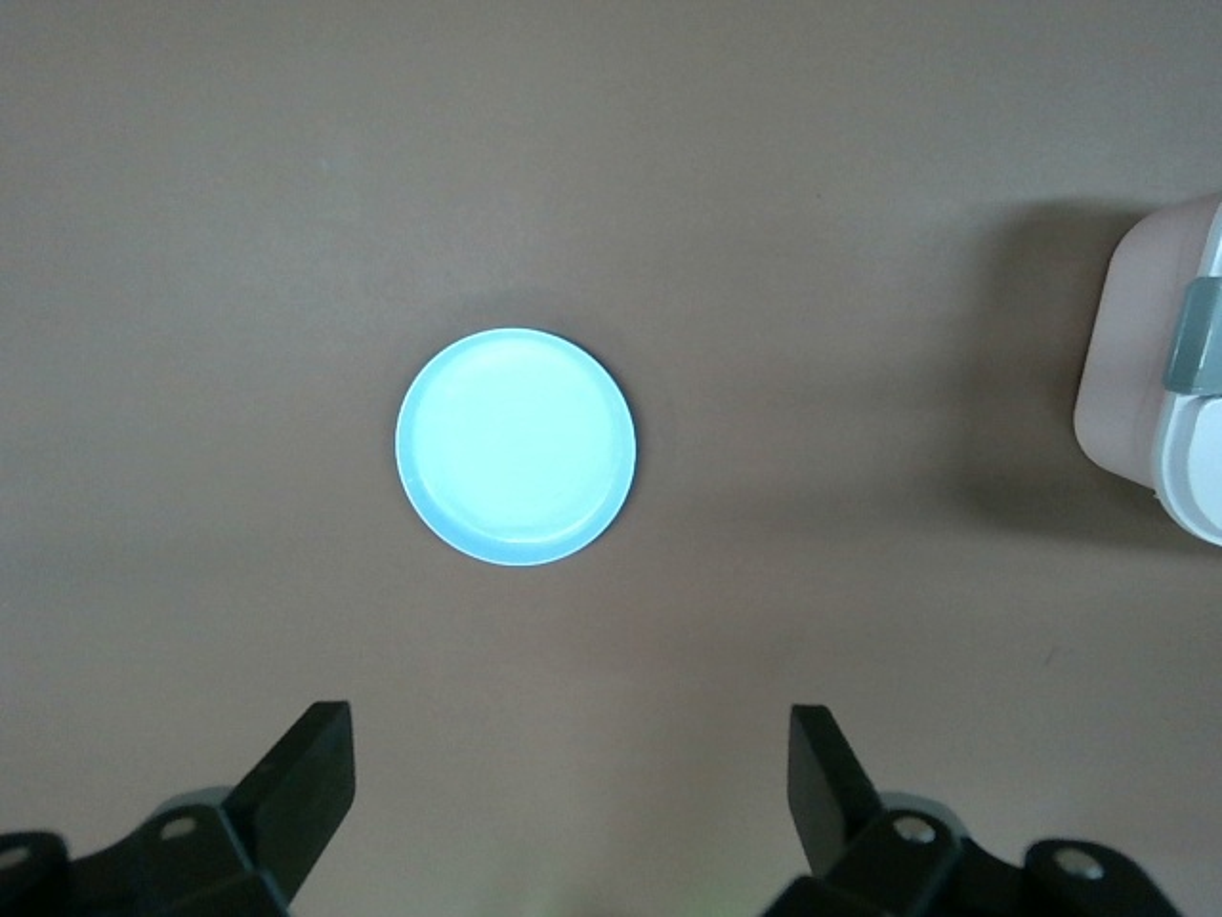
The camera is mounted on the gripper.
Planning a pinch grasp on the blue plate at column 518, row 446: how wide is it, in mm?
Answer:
190
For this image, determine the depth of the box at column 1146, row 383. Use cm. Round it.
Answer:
47
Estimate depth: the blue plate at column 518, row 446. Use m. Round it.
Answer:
0.59
